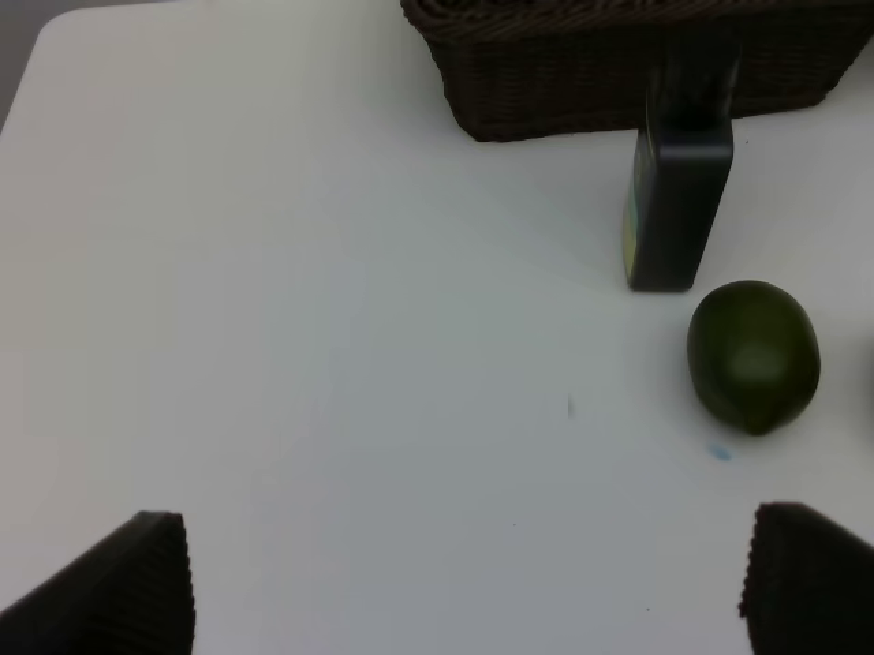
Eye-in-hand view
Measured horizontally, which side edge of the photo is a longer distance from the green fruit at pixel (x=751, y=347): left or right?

left

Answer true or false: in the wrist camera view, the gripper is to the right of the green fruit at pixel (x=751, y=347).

false

